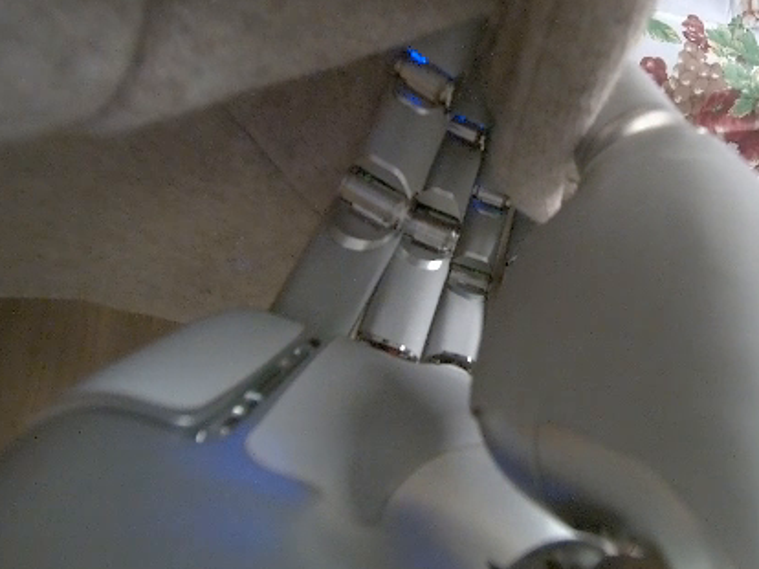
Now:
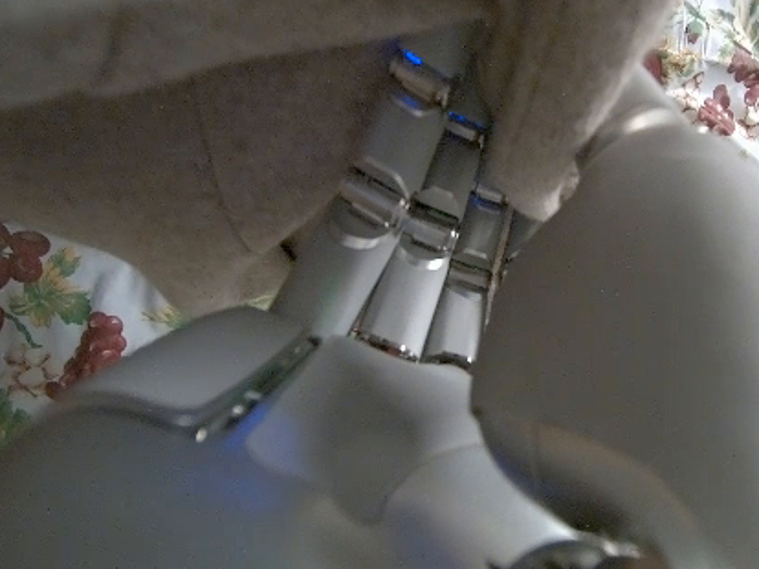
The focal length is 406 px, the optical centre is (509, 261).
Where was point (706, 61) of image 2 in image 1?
out of view
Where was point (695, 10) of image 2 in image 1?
out of view
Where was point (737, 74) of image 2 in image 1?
out of view
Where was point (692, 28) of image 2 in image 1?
out of view
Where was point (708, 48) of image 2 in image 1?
out of view
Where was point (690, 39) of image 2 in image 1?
out of view
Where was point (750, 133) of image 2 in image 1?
out of view
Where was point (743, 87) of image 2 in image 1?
out of view
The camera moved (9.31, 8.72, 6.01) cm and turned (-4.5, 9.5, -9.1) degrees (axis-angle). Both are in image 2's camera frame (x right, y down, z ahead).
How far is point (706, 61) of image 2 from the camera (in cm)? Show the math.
Match in image 1: out of view, so can't triangulate
Depth ≈ 50.5 cm
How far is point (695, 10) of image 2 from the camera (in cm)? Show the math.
Match in image 1: out of view, so can't triangulate
Depth ≈ 50.2 cm
